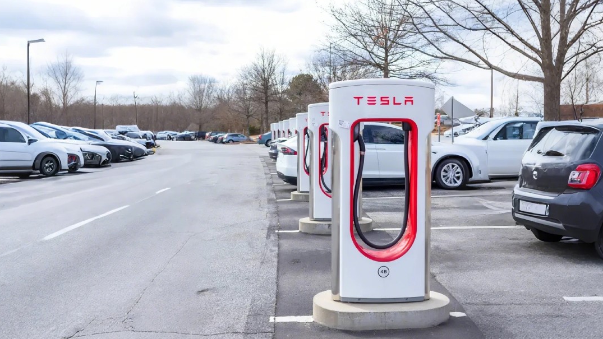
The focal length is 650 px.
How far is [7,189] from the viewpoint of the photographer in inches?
668

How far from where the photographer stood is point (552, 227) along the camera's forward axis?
703 centimetres

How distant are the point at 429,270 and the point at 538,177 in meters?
3.02

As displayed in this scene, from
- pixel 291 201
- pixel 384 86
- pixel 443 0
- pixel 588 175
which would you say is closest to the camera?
pixel 384 86

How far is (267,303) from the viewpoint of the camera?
5.51m

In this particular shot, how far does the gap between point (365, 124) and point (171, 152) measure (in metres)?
32.2

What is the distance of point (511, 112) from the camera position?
2831 inches

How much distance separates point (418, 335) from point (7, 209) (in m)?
9.80

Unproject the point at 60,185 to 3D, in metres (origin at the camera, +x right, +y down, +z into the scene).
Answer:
(-6.58, 0.43, 17.89)

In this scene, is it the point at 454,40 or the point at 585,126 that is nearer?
the point at 585,126

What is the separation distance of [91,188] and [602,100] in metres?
34.4

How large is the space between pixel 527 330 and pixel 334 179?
71.0 inches

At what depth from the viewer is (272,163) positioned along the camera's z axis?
28.6 m

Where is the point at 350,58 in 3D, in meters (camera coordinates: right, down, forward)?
(1.96, -4.40, 25.52)

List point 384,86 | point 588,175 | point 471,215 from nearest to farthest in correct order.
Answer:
1. point 384,86
2. point 588,175
3. point 471,215

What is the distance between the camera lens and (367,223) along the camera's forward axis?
884 cm

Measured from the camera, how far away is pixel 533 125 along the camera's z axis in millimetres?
16278

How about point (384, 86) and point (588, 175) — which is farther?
point (588, 175)

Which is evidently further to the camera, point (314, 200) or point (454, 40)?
point (454, 40)

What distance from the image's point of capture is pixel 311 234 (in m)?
9.01

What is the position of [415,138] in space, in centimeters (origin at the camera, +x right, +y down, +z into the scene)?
(87, -24, 491)

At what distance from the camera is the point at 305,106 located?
5364 centimetres

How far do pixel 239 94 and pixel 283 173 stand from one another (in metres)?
63.2
